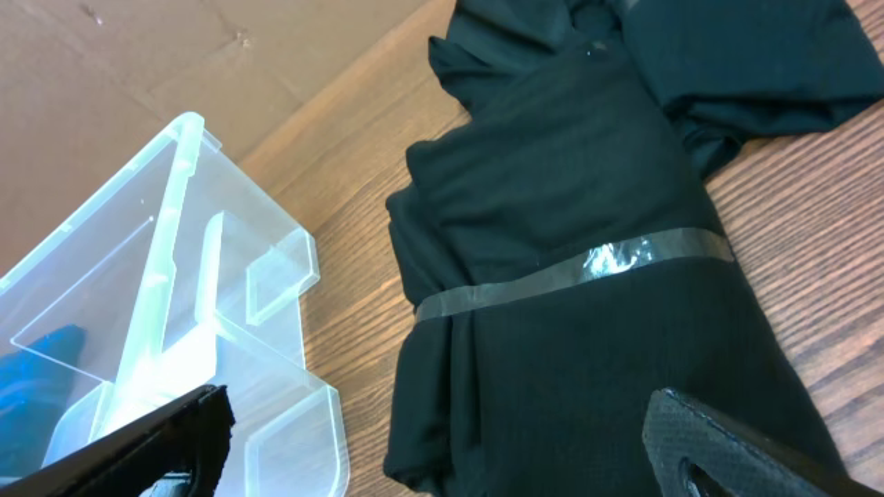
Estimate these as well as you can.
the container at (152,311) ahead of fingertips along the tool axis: 3 inches
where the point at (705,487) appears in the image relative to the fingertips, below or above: Below
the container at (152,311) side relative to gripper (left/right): Left
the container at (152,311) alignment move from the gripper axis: Left: 5 inches and down: 1 inch
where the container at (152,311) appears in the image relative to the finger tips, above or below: Above
